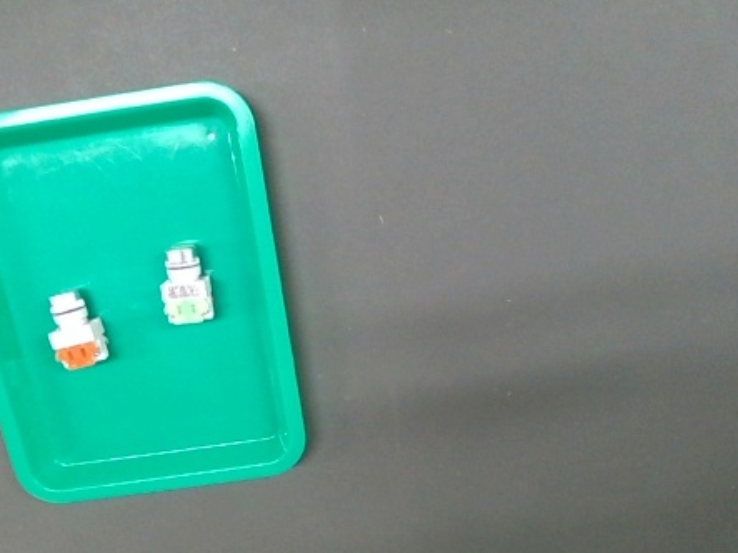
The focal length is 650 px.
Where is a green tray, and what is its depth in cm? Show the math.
Position in the image: (65, 195)
Edges: (81, 101), (144, 492)
Apparent size = sqrt((144 - 81)**2 + (492 - 101)**2) = 396 px
Physical size ~ 33.2 cm
Depth = focal length * physical size / apparent size = 650 * 33.2 / 396 = 54.5 cm
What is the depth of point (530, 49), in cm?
50.4
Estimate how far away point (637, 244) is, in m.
0.549
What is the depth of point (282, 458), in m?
0.576
